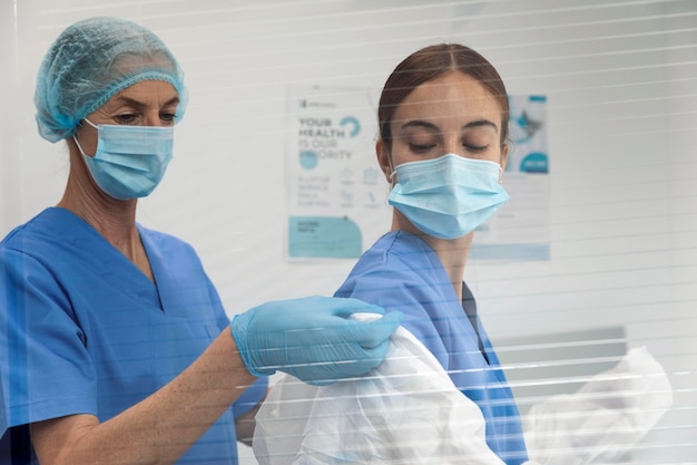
Camera distance of the spot at (x=675, y=278) in m? Digits only.
Answer:
1.42
Is the blue surgical cap at (x=98, y=71) less than 3 meters out from the lens?
Answer:
yes
Depth to the spot at (x=128, y=393), please. (in m) Digits only.
Answer:
1.47
